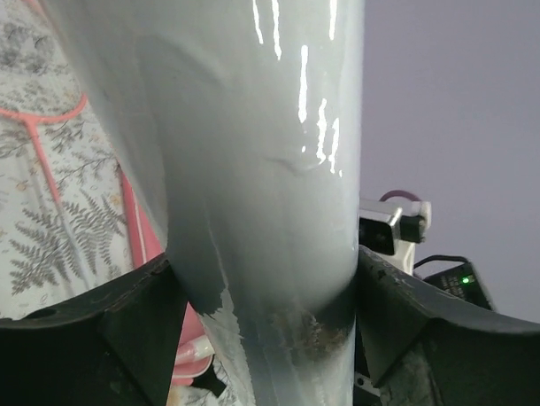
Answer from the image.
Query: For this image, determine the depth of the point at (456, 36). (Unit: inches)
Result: 24.5 inches.
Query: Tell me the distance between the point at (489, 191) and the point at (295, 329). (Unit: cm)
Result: Somewhere around 69.5 centimeters.
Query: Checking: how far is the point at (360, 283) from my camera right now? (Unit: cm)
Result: The depth is 13.1 centimeters.
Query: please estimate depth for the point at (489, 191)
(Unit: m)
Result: It's about 0.660 meters away.
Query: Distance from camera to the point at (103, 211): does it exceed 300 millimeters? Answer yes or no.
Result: Yes
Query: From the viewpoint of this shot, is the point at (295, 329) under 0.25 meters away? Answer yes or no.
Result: Yes
